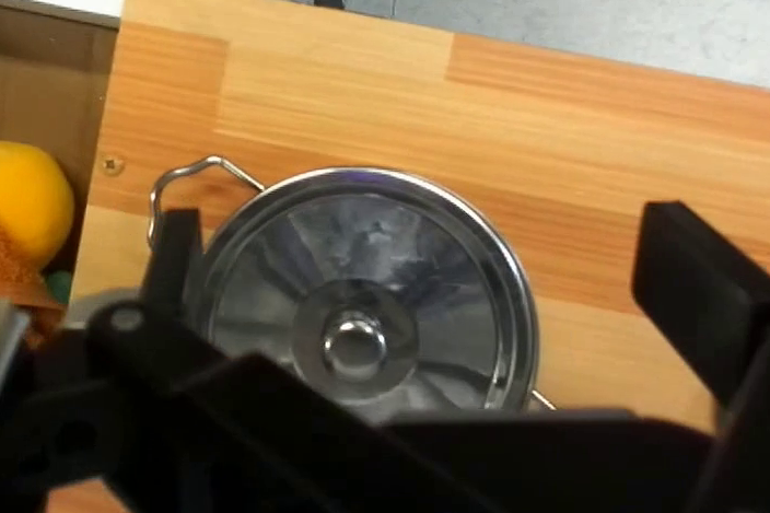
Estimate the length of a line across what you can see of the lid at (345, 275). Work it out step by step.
True size ≈ 9.4 cm
Edge pixels: (229, 221), (534, 364)
Size in the image = √((534 − 229)² + (364 − 221)²) = 337 px
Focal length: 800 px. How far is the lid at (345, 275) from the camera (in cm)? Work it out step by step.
Depth = focal length × true size ÷ size in the image = 800 × 9.4 ÷ 337 = 22.3 cm
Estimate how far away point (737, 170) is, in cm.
25.6
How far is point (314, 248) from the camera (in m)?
0.232
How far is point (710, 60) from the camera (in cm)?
80.8
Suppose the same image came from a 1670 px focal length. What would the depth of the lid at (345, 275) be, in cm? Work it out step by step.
Depth = focal length × true size ÷ size in the image = 1670 × 9.4 ÷ 337 = 46.6 cm
